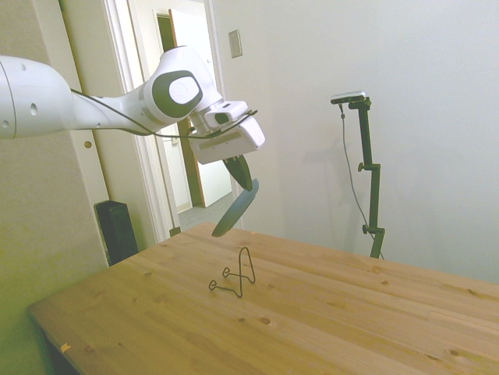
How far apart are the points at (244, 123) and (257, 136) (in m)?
0.041
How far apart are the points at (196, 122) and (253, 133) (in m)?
0.130
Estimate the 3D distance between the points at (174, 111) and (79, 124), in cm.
16.6
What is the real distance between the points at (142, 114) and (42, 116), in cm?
20.3
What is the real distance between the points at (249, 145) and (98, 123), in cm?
30.2
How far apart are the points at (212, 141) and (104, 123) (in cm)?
23.3
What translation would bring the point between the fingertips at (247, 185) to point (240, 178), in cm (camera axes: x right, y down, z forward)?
-1.7, -1.7, -1.4
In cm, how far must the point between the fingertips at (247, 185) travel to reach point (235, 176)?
3.8
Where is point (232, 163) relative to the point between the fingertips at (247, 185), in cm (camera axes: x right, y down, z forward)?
-3.6, -5.3, -3.3
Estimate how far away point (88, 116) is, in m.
0.566
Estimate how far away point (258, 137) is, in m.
0.665
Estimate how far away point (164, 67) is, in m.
0.602
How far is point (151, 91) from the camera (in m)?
0.566
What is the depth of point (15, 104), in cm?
41.6
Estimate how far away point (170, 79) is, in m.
0.574
